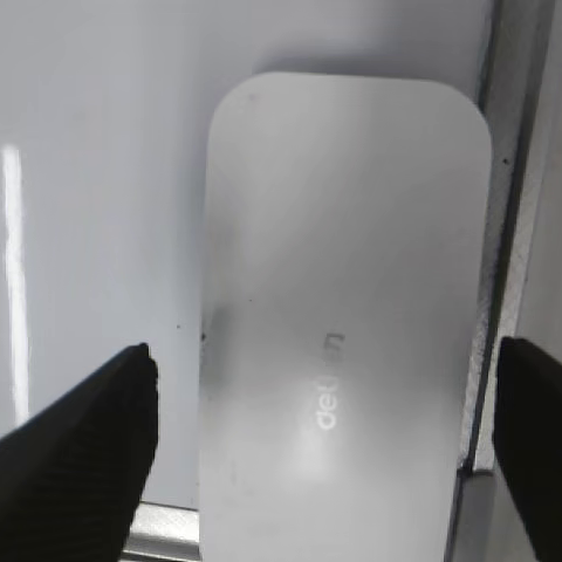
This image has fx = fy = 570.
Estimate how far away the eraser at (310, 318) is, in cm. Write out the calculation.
Actual span: about 6.4 cm
Opposite edges: (204, 315), (473, 323)
Span in the image = sqrt((473 - 204)^2 + (323 - 315)^2) = 269 px
Depth = focal length * actual span / span in the image = 570 * 6.4 / 269 = 13.6 cm
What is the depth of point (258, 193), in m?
0.14
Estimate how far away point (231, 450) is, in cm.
14.4
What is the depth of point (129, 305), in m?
0.17
